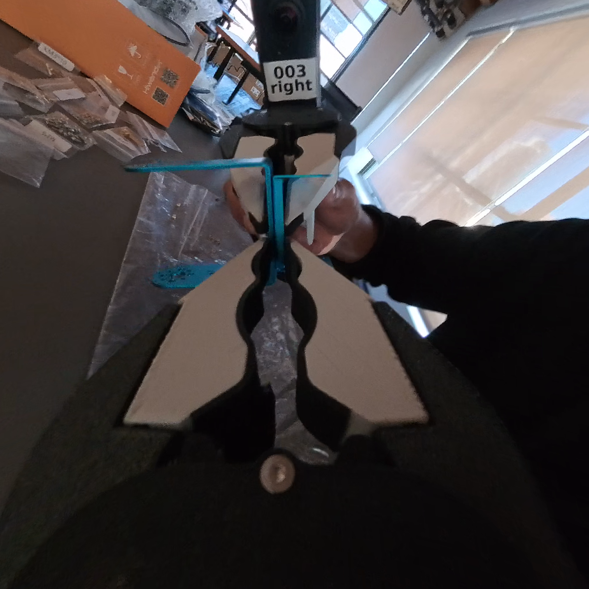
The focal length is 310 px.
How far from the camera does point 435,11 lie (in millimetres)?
4425

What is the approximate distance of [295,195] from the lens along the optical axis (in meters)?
0.146

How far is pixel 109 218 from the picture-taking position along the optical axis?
0.739 feet

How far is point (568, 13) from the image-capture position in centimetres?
277.0

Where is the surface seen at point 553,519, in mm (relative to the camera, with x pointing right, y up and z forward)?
(181, -156, 242)

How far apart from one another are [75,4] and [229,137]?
26.4cm

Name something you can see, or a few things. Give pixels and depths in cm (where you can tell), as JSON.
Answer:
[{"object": "blue metal bracket", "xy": [277, 220], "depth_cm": 13.4}, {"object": "dark table", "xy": [10, 261], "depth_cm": 15.9}, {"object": "clear plastic bag", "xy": [176, 220]}]

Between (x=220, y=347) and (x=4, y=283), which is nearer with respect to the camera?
(x=220, y=347)

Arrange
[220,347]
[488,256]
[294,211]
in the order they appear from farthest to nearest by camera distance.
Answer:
[488,256] → [294,211] → [220,347]

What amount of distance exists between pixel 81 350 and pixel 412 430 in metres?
0.163

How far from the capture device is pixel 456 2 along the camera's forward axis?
4.201 m

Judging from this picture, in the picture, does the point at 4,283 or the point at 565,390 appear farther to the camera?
the point at 565,390

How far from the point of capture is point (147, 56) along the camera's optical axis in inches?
12.69

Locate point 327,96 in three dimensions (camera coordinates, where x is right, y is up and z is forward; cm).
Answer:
(21.3, 132.3, 198.6)

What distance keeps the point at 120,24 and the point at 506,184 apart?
9.497ft

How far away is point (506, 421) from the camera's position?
0.984 ft

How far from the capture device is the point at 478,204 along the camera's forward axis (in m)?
2.595

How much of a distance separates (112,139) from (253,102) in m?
4.798
